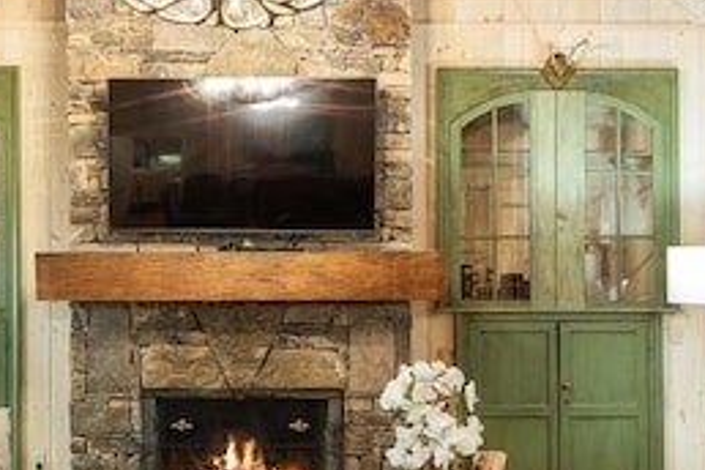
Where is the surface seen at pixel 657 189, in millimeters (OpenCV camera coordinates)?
(1700, -244, 5312)

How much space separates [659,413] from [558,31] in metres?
2.29

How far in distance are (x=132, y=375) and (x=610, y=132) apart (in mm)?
3114

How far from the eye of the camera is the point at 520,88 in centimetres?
518

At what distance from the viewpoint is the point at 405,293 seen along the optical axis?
428 centimetres

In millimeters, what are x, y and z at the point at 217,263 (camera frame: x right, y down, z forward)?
(-688, 145, 4118)

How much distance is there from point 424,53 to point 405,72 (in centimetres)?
50

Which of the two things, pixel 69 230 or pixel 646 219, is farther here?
pixel 646 219

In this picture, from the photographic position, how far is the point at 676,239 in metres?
5.27

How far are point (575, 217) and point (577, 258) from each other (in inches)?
9.4

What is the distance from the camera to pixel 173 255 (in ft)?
13.4

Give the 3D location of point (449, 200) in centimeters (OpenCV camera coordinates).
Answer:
(52, -19, 508)

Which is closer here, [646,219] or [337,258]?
[337,258]

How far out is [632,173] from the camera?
209 inches

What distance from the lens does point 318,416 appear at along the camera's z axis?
4.44 metres

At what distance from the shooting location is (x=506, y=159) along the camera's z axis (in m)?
5.19

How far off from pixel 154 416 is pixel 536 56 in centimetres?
303

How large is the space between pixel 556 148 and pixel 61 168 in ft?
9.45

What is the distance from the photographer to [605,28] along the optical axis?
5310 mm

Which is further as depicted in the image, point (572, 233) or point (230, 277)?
point (572, 233)

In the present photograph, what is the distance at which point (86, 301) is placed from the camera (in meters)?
4.12
